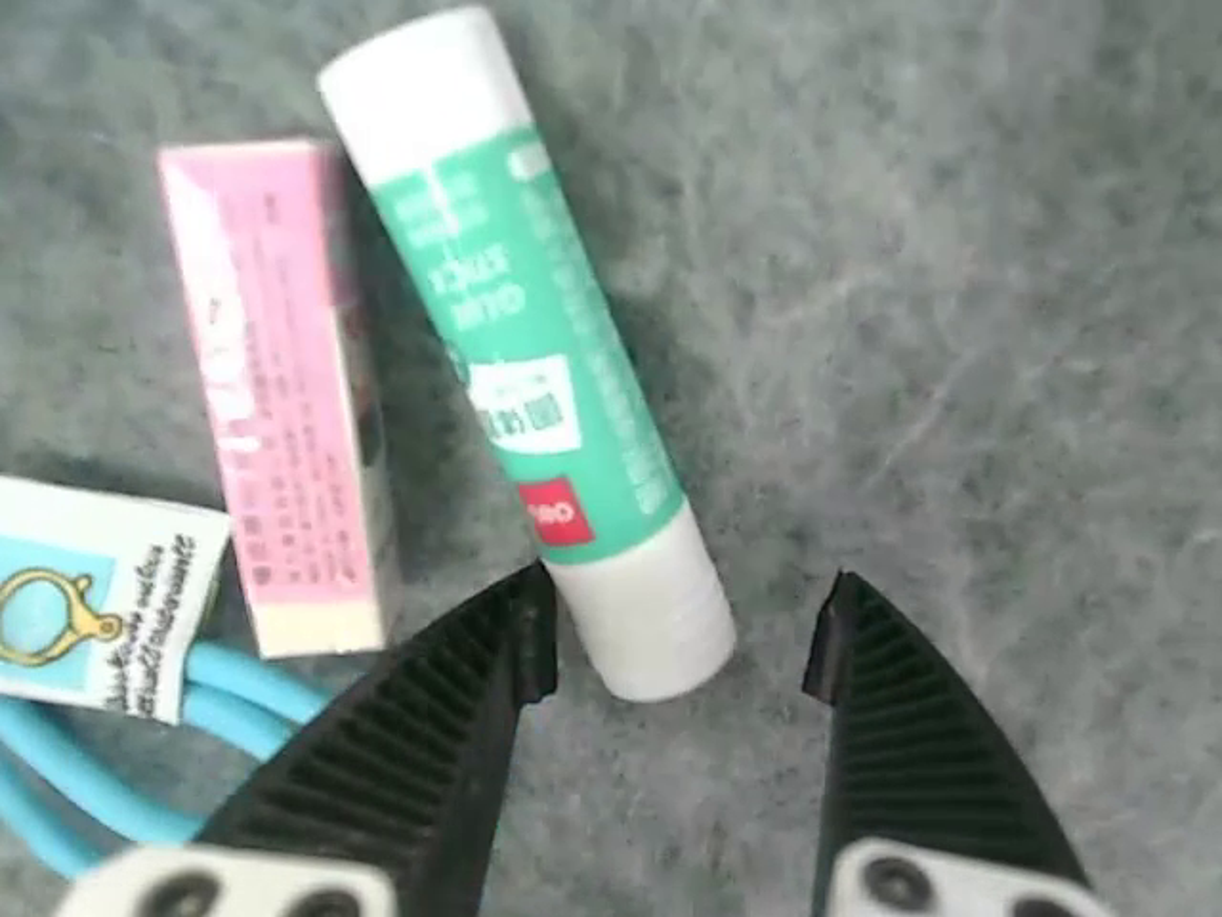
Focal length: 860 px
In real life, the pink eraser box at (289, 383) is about 5.8 cm long.
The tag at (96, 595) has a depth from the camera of 10.8 cm.
